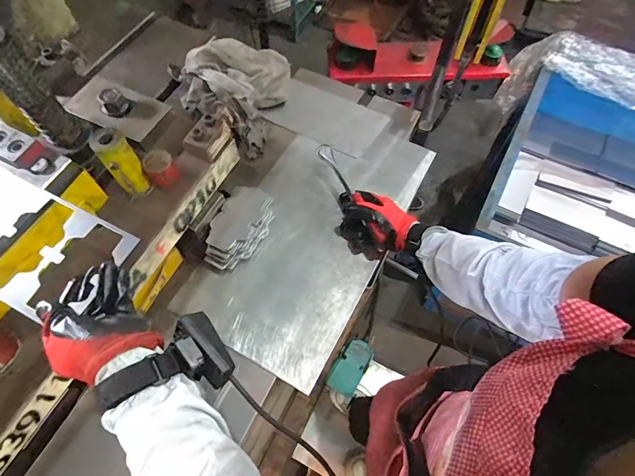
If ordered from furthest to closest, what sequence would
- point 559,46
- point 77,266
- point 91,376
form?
point 559,46 → point 77,266 → point 91,376

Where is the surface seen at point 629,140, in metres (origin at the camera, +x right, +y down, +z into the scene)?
(1.275, -0.399, 1.580)

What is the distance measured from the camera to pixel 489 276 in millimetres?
451

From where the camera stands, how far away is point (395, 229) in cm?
59.0

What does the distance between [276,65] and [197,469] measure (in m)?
0.76

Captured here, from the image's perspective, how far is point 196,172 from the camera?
573 mm

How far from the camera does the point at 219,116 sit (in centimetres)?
57.9

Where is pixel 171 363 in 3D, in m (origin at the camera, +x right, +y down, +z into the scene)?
(-0.128, 0.110, 0.341)

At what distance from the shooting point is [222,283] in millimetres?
629

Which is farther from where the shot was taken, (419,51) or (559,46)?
(559,46)

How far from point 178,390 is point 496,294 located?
348mm

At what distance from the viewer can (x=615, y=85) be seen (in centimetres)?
140.1

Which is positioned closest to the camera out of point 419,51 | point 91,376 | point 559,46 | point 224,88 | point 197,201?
point 91,376

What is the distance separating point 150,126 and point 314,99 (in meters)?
0.38

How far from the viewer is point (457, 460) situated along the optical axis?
0.855ft

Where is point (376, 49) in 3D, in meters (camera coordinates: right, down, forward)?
(0.181, -0.576, 1.182)

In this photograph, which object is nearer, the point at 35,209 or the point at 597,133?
the point at 35,209

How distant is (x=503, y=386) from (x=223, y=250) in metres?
0.44

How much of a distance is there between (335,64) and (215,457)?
3.896 ft

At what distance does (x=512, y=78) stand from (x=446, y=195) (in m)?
0.66

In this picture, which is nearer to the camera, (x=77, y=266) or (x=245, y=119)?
(x=77, y=266)

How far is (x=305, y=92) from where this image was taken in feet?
2.77

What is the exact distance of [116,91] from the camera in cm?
58.0
